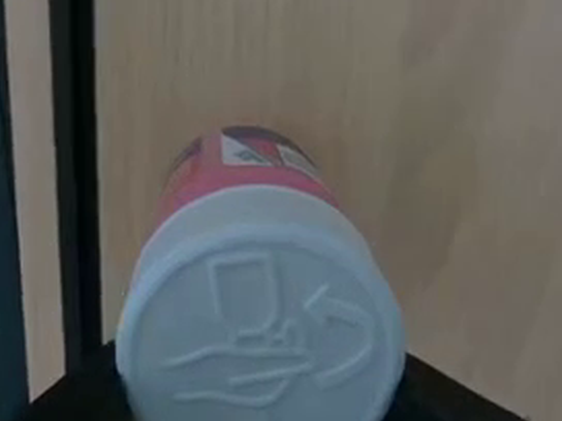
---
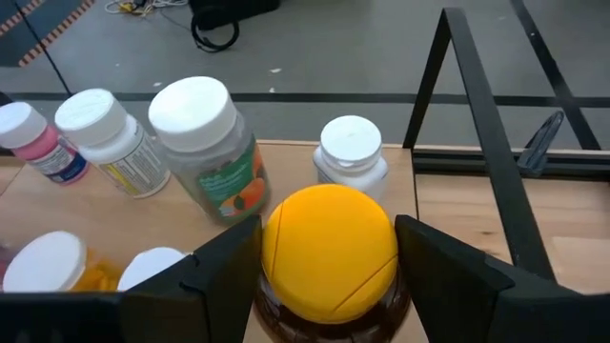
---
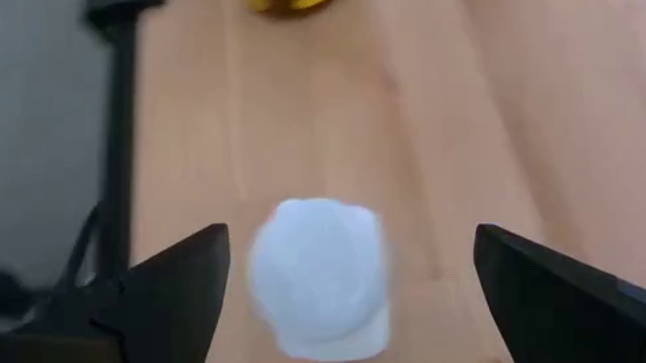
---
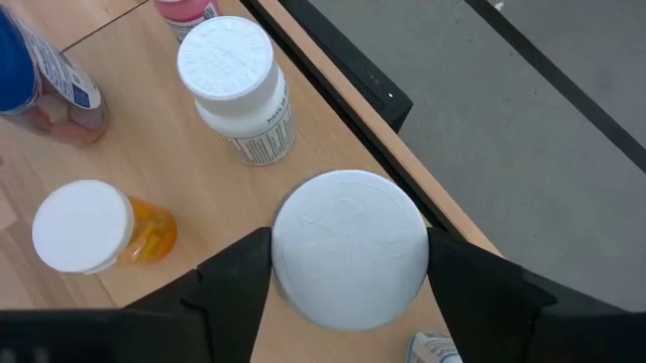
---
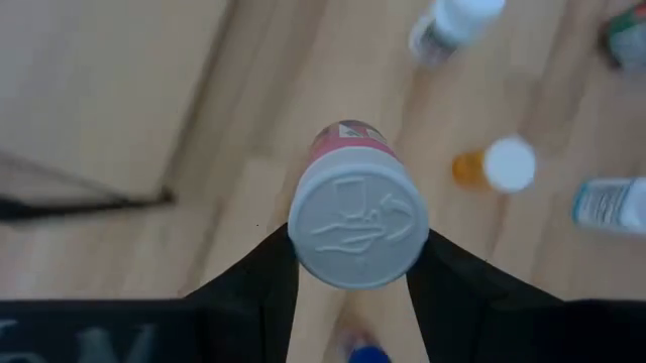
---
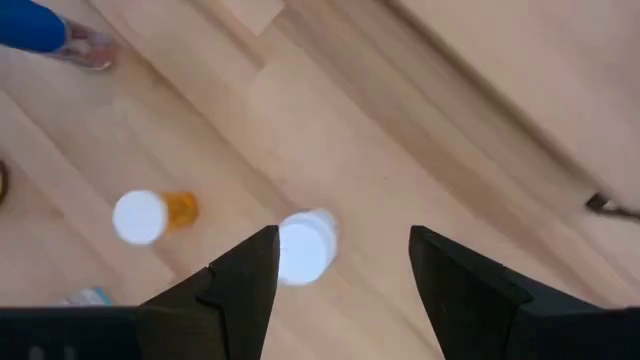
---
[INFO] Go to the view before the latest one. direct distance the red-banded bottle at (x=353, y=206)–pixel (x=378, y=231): 10 mm
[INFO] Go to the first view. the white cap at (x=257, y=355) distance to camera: 85 mm
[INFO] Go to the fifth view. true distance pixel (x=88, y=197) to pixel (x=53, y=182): 34 mm
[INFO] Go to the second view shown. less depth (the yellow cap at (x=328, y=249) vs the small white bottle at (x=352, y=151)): the yellow cap
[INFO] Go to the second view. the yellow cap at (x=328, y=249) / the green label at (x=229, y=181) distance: 132 mm
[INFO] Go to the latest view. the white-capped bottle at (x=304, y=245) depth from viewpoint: 222 mm
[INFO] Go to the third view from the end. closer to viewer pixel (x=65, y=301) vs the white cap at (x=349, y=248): the white cap at (x=349, y=248)
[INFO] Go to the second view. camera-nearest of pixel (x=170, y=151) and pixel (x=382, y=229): pixel (x=382, y=229)
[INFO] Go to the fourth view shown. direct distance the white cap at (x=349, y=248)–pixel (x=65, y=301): 277 mm
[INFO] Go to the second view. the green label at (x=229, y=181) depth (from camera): 211 mm
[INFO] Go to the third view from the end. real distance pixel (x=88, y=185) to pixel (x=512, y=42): 1506 mm
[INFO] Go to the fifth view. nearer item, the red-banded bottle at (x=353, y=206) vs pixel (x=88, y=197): the red-banded bottle at (x=353, y=206)
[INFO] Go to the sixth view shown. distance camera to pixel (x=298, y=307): 319 mm
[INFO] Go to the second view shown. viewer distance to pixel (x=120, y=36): 2238 mm
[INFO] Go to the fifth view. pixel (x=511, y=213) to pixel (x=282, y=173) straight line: 245 mm
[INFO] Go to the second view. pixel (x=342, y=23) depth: 2002 mm
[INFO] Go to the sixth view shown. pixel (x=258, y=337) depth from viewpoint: 82 mm
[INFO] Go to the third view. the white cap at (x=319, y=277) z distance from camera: 119 mm
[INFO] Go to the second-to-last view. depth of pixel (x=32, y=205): 296 mm
